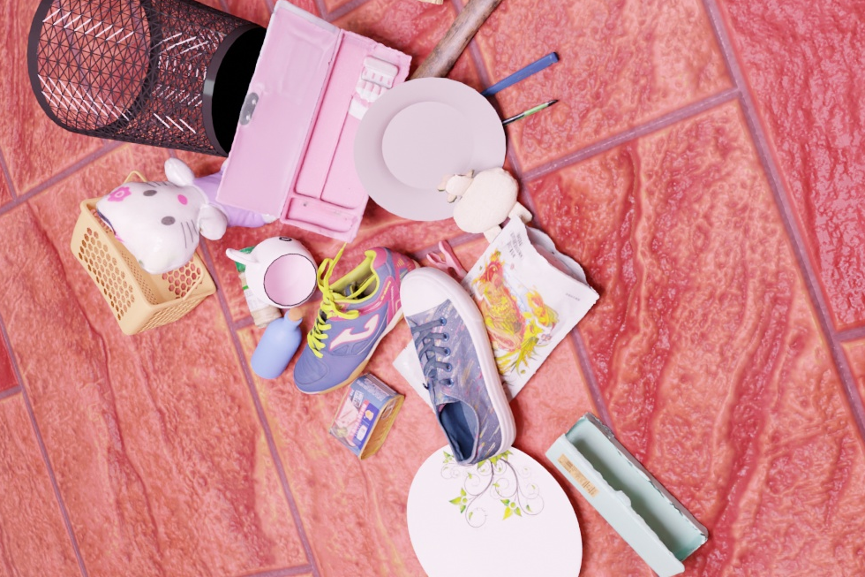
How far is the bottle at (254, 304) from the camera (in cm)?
110.1
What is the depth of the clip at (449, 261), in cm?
97.6
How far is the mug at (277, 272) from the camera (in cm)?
104.0
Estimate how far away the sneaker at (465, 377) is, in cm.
91.5
